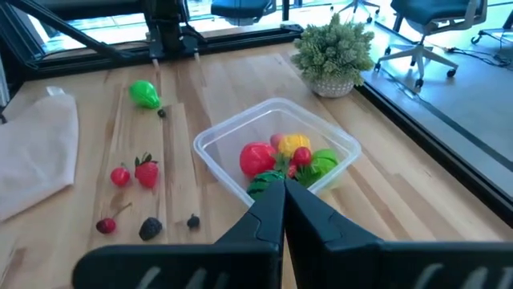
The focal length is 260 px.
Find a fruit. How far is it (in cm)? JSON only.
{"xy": [257, 160], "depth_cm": 35.7}
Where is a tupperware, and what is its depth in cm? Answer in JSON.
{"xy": [273, 124], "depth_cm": 47.4}
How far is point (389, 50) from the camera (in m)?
2.964
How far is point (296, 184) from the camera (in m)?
0.100
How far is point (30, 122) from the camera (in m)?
0.484
